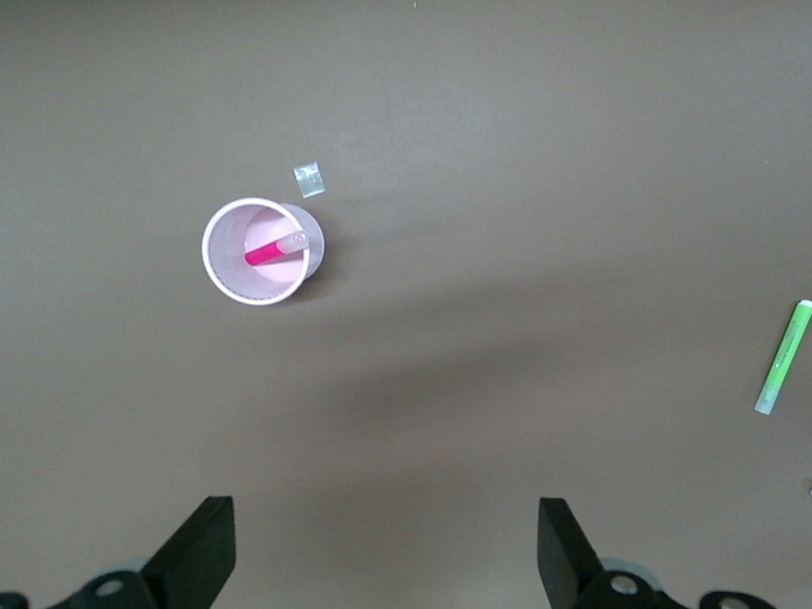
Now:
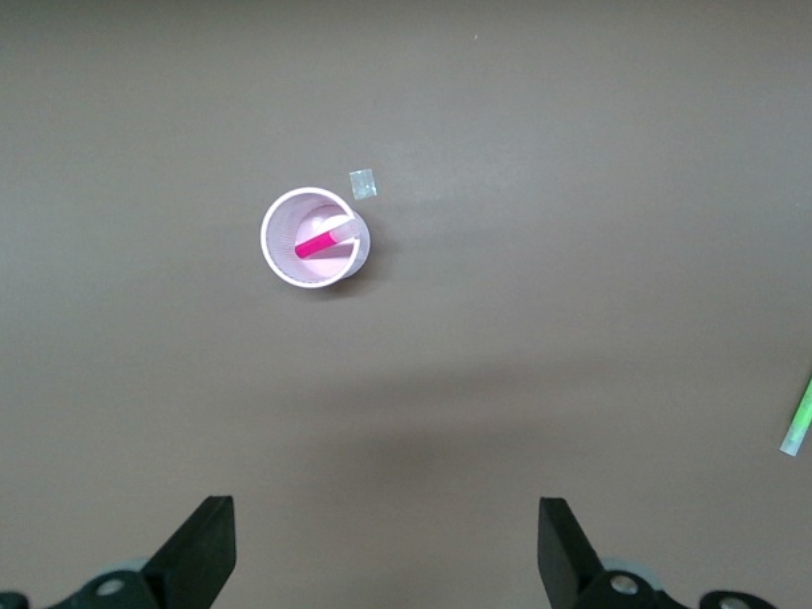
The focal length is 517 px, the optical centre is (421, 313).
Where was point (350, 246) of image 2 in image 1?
[300, 254]
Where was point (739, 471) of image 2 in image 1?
[716, 434]
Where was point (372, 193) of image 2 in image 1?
[320, 189]
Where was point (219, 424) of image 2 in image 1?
[191, 443]
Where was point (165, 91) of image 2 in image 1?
[76, 94]
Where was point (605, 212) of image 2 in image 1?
[568, 186]
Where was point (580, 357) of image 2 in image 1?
[552, 338]
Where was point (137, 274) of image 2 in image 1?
[79, 298]
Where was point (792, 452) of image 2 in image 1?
[766, 411]
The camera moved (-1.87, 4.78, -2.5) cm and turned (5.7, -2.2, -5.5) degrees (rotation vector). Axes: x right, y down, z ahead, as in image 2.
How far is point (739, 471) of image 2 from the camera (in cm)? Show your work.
In image 1: (716, 434)
Lens distortion: small
With the camera's turn undone = (716, 434) rotated by (-5.7, 2.2, 5.5) degrees = (737, 524)
Shift in y = 524 − 471 = 53 px
Pixels from centre = 524 − 313 = 211 px
Depth = (focal length × move down − pixels from centre × move ahead) / shift = (517 × 4.78 − 211 × (-2.5)) / 53 = (2471.26 − (-527.5)) / 53 = 2998.76 / 53 = 56.6 cm
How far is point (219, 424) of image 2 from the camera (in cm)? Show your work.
In image 1: (191, 443)
Lens distortion: small
With the camera's turn undone = (191, 443) rotated by (-5.7, 2.2, 5.5) degrees = (194, 474)
Shift in y = 474 − 424 = 50 px
Pixels from centre = 474 − 313 = 161 px
Depth = (focal length × move down − pixels from centre × move ahead) / shift = (517 × 4.78 − 161 × (-2.5)) / 50 = (2471.26 − (-402.5)) / 50 = 2873.76 / 50 = 57.5 cm
